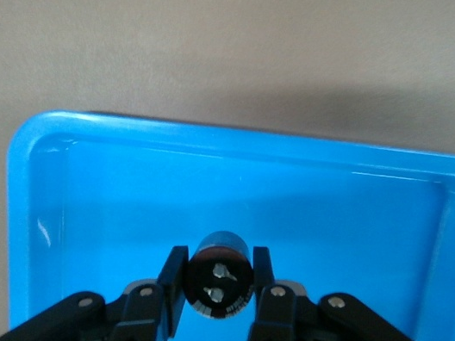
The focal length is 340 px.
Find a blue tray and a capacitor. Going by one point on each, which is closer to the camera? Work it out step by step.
Blue tray: at (397, 229), depth ≈ 25.4 cm
Capacitor: at (219, 272), depth ≈ 13.6 cm
Depths: 13.6 < 25.4
Answer: capacitor
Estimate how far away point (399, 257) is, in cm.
25.9
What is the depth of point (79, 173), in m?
0.243
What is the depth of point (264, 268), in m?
0.139
